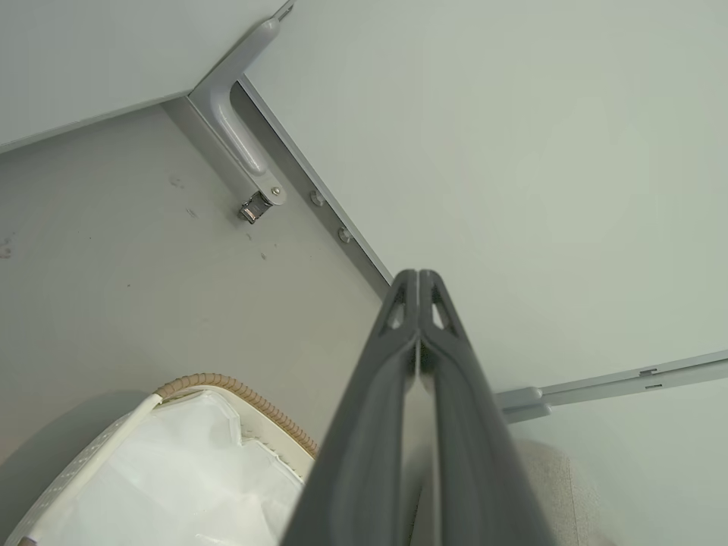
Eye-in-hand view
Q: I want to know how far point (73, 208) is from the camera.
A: 46.9 cm.
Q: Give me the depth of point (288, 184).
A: 77.6 cm.
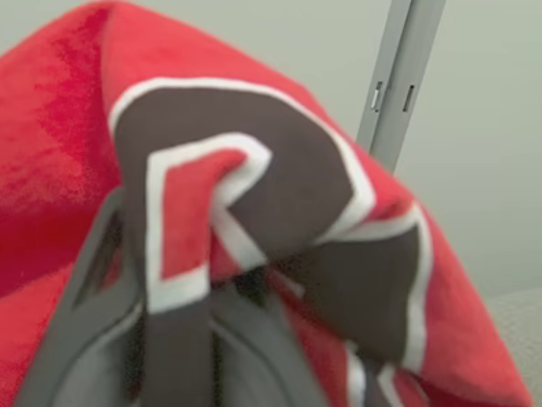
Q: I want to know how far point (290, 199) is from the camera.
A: 7.8 cm.
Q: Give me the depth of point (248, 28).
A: 69.3 cm.
